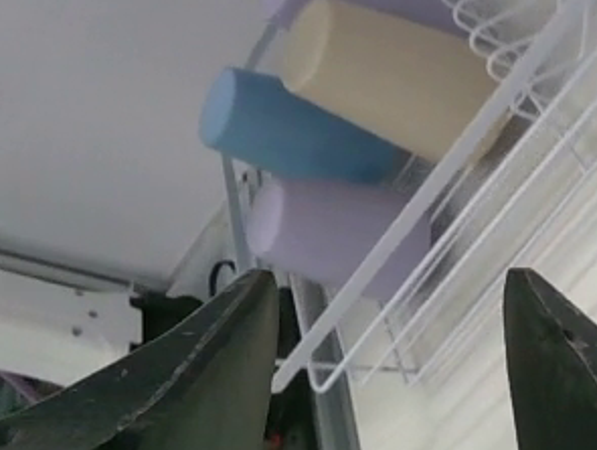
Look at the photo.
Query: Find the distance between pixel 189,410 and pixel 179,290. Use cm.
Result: 90.2 cm.
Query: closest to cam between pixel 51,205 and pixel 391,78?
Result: Pixel 391,78.
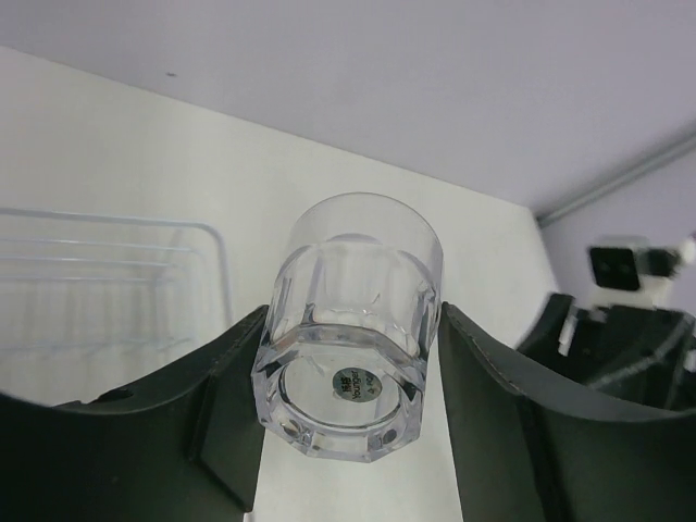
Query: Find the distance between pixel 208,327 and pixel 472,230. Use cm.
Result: 53.6 cm.
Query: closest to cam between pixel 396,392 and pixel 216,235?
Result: Pixel 396,392.
